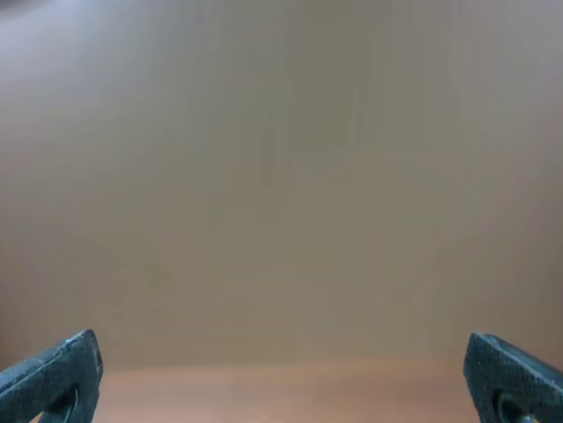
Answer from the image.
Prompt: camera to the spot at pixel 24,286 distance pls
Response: It's 73.0 cm away.

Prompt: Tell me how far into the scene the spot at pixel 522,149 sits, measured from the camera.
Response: The camera is 51.9 cm from the spot at pixel 522,149.

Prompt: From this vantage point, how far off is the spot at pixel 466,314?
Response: That's 58.0 cm.

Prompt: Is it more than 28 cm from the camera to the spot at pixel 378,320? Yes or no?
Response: yes

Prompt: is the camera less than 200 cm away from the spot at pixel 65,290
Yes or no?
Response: yes

